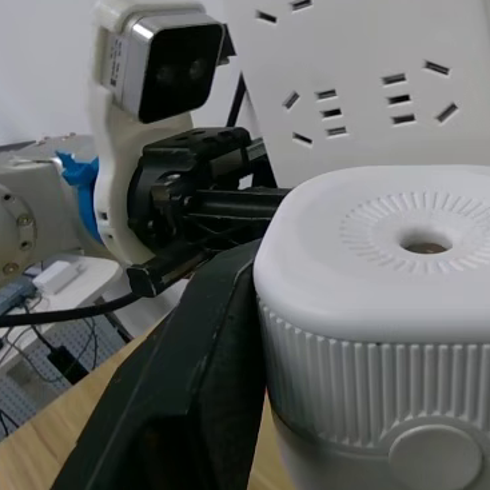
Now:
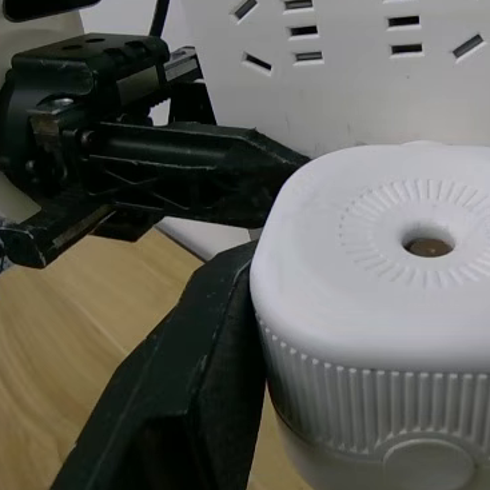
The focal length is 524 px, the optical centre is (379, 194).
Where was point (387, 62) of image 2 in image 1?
[391, 129]
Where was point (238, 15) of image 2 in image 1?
[287, 106]
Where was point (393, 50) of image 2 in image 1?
[394, 120]
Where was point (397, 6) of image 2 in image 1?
[393, 88]
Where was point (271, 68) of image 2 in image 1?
[312, 142]
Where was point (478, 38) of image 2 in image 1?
[454, 106]
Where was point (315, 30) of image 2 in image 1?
[339, 111]
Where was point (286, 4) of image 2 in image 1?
[318, 95]
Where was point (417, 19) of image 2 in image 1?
[408, 97]
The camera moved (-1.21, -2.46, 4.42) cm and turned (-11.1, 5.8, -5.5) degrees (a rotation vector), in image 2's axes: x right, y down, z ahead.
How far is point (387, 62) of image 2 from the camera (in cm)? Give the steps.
Match in image 1: (391, 129)
Lens distortion: small
Without the rotation = (391, 129) rotated by (11.1, -5.8, 5.5) degrees = (349, 21)
Parallax in y = 21 - 62 = -41 px
Pixels from centre = 21 - 194 = -173 px
Depth = (focal length × move down - pixels from centre × move ahead) / parallax = (524 × (-2.46) - (-173) × 4.42) / (-41) = (-1289.04 - (-764.66)) / (-41) = -524.38 / (-41) = 12.8 cm
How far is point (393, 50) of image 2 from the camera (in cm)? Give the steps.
Match in image 1: (394, 120)
Lens distortion: small
Without the rotation = (394, 120) rotated by (11.1, -5.8, 5.5) degrees = (353, 11)
Parallax in x = 353 - 393 = -40 px
Pixels from centre = 353 - 379 = -26 px
Depth = (focal length × move right - pixels from centre × move ahead) / parallax = (524 × (-1.21) - (-26) × 4.42) / (-40) = (-634.04 - (-114.92)) / (-40) = -519.12 / (-40) = 13.0 cm
